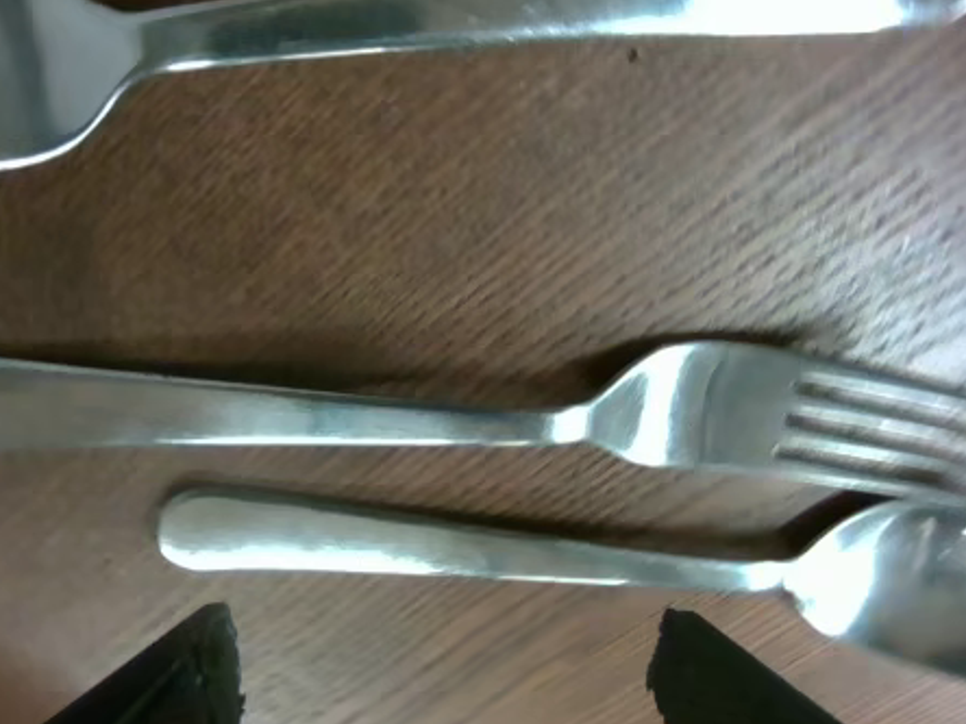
vertical distance from gripper axis to the fork at pixel 405,409 (gripper frame), in cm? -> 1.4 centimeters up
How far do I shift left or right to line up with the fork at pixel 405,409, in cm? -> 0.7 centimeters to the left
Would the hand remain short of the fork at pixel 405,409 following a 2 centimeters forward move along its axis? -> yes
